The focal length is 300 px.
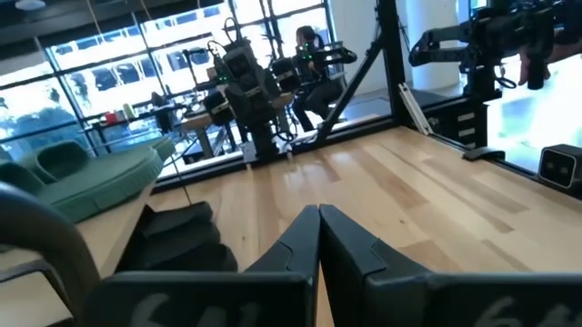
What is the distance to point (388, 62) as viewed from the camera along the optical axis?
73.6 cm

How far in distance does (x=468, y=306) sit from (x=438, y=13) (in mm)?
4362

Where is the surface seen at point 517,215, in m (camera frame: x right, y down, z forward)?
(0.273, 0.060, 0.353)

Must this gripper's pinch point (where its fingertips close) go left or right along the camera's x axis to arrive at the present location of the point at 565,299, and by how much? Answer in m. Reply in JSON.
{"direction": "right", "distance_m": 0.023}

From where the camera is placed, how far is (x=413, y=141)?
67.5 cm

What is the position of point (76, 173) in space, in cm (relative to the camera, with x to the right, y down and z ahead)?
(-25.5, 0.8, 34.3)

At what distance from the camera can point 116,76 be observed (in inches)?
166.79

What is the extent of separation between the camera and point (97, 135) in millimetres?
4431

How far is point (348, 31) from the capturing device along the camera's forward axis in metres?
3.926

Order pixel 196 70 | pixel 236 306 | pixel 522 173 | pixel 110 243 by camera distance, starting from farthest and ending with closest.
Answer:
pixel 196 70 → pixel 522 173 → pixel 110 243 → pixel 236 306

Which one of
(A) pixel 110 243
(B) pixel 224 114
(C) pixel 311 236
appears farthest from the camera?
(B) pixel 224 114

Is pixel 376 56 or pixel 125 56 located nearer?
pixel 376 56

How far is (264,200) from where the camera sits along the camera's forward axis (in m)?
0.563

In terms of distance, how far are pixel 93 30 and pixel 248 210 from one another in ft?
16.393

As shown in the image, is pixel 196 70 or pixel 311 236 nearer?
pixel 311 236

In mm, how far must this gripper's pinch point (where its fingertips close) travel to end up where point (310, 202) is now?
407

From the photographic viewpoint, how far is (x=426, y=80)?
390.8 cm

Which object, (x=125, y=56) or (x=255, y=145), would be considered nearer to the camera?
(x=255, y=145)

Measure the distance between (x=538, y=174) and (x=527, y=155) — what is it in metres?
0.096

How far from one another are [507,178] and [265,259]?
19.48 inches

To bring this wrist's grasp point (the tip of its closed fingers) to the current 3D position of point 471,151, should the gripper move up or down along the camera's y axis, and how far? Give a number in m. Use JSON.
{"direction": "up", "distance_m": 0.047}

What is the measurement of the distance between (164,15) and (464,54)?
4.486 m

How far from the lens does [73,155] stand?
0.393 m

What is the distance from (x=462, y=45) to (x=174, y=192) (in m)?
0.847

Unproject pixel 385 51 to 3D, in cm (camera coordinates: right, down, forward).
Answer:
(22.8, -28.6, 72.7)

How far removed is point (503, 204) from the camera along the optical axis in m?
0.381

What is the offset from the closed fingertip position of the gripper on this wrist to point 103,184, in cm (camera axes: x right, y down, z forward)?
(-18.6, -0.2, 16.1)
